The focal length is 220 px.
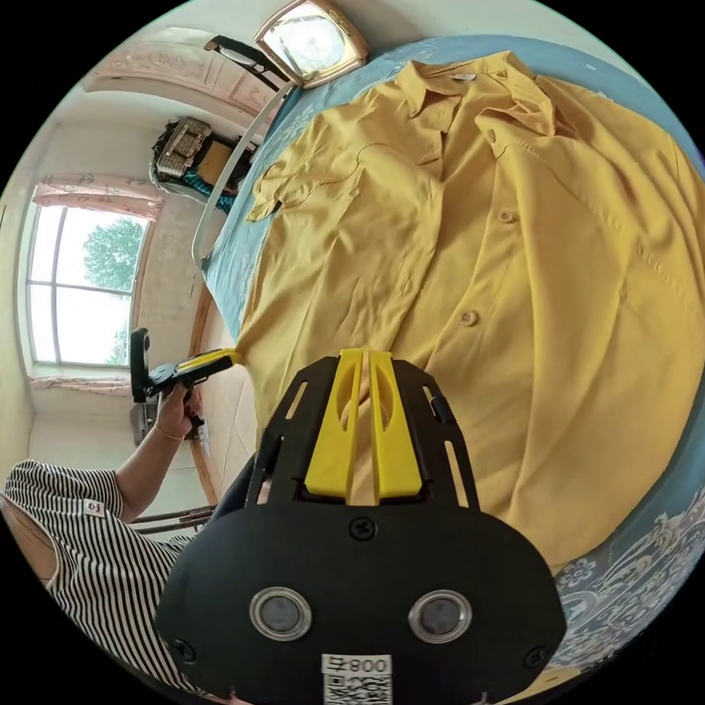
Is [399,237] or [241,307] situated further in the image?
[241,307]

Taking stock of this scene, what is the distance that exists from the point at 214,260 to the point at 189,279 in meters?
2.693

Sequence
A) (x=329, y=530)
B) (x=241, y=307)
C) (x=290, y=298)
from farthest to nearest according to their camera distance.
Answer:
1. (x=241, y=307)
2. (x=290, y=298)
3. (x=329, y=530)

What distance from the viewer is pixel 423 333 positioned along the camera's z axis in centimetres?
19.7

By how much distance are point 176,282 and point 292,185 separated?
3206 millimetres

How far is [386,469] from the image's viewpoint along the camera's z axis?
0.063 m

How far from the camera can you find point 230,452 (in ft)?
7.152

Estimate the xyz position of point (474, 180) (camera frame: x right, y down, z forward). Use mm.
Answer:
(120, -176, 163)

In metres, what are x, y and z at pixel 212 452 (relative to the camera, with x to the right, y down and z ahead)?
(-2.059, 1.435, 2.676)

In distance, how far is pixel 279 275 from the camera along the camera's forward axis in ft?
1.143

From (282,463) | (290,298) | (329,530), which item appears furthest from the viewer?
(290,298)

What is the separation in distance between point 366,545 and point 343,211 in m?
0.320

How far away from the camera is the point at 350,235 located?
0.802ft

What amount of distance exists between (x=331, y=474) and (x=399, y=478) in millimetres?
21

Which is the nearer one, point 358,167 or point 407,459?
point 407,459

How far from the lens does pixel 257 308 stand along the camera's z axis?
384 millimetres

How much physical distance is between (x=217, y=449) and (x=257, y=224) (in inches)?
119.50

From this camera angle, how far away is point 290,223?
0.353 meters

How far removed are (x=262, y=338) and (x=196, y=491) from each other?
3904mm

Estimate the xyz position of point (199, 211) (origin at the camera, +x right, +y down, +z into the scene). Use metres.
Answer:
(-1.986, -1.813, 2.124)

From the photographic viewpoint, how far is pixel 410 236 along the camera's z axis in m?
0.207

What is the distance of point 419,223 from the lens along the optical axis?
0.200 meters

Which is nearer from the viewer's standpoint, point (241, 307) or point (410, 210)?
point (410, 210)
